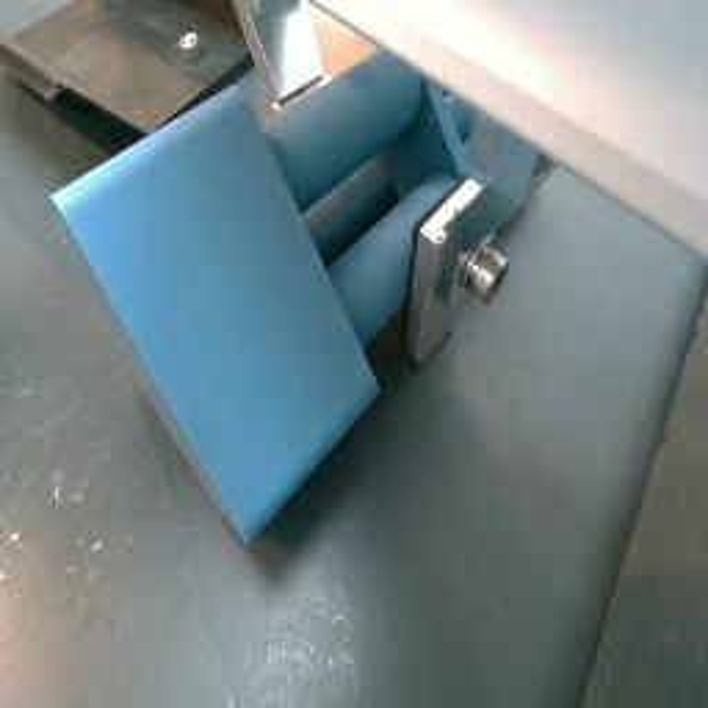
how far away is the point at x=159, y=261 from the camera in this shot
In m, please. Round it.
The point at x=159, y=261 sits about 0.09 m away.
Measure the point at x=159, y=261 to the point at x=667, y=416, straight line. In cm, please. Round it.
Best guess: 13 cm.
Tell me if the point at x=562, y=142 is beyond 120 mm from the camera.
no
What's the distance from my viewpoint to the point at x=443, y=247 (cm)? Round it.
12 cm or so.
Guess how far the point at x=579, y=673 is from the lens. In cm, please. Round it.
Roughly 10 cm from the viewpoint.
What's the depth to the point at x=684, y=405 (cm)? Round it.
Estimated at 12 cm.
